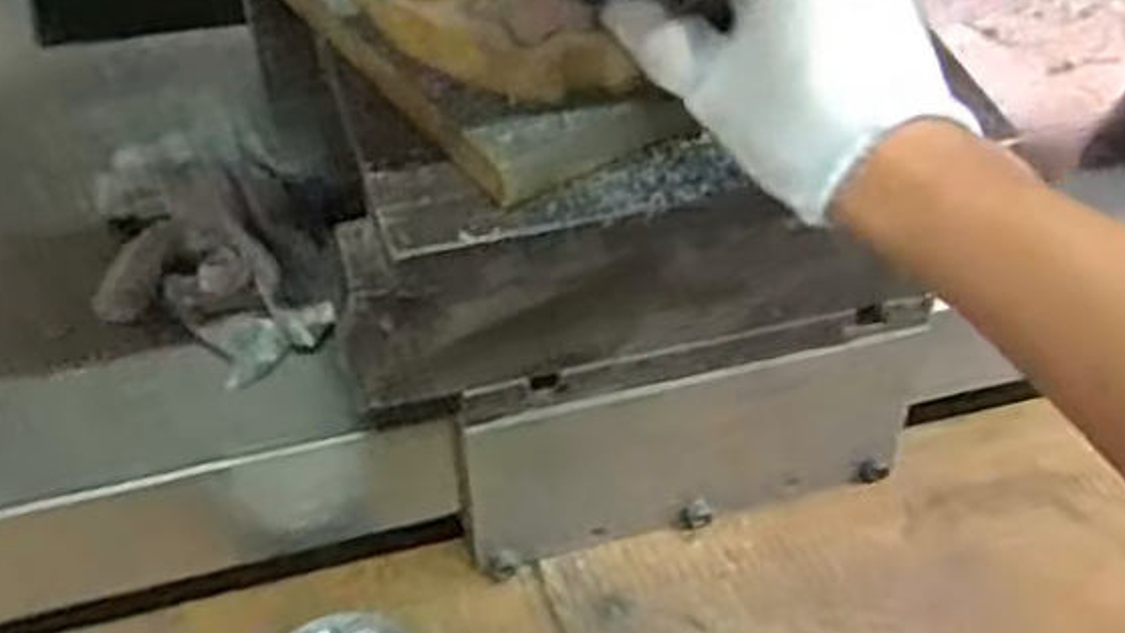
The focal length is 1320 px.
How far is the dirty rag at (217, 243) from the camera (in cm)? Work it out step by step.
Edges: (229, 128), (229, 388)
Physical size ~ 11.2 cm
Apparent size = 388 - 128 = 260 px
Depth = focal length * physical size / apparent size = 1320 * 11.2 / 260 = 56.9 cm
